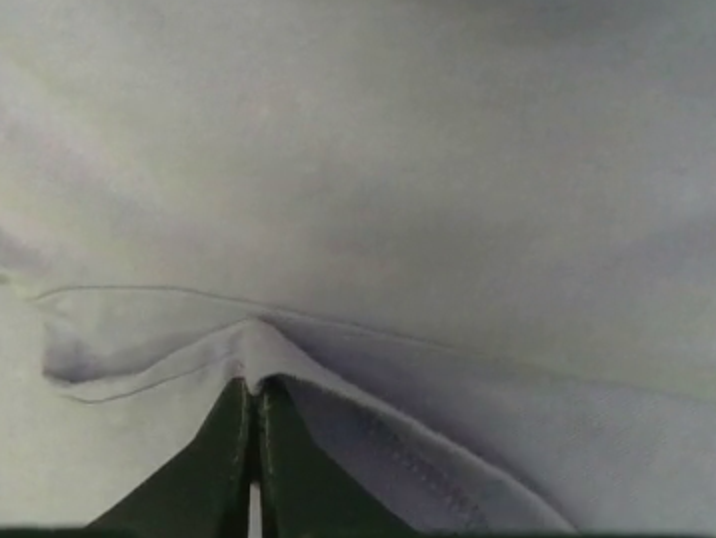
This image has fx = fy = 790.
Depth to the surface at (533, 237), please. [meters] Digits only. 0.140
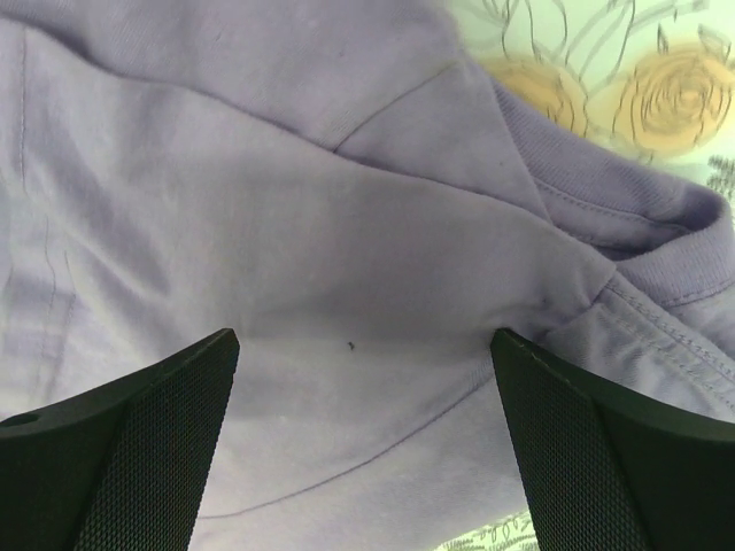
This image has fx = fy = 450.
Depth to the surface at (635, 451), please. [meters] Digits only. 0.069
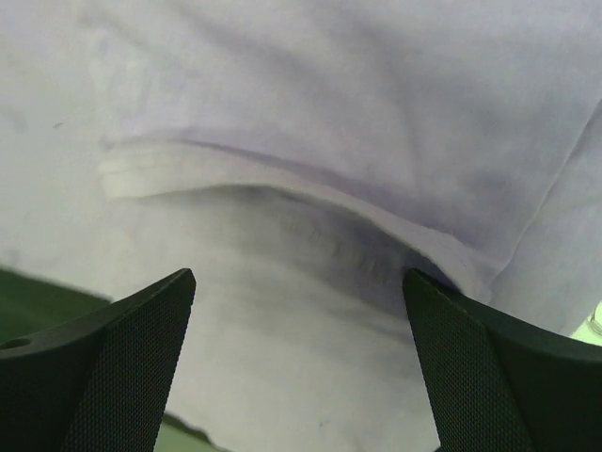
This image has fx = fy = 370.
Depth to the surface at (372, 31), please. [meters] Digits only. 0.130
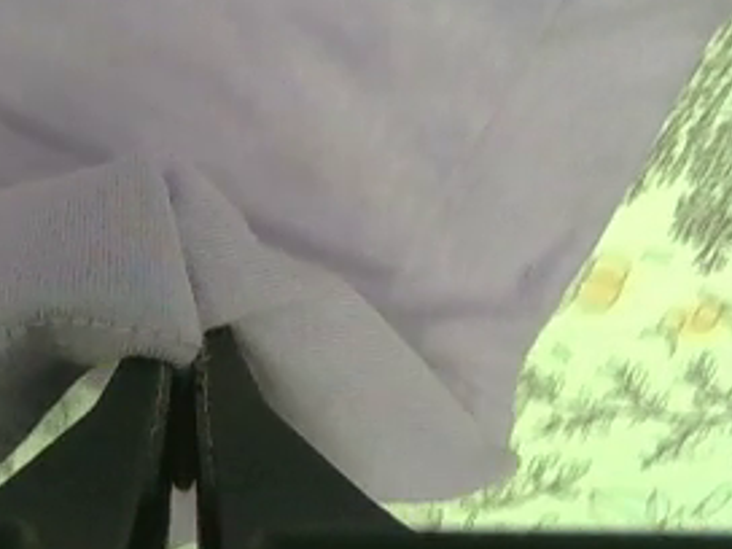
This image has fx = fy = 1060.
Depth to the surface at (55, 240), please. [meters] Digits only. 0.162
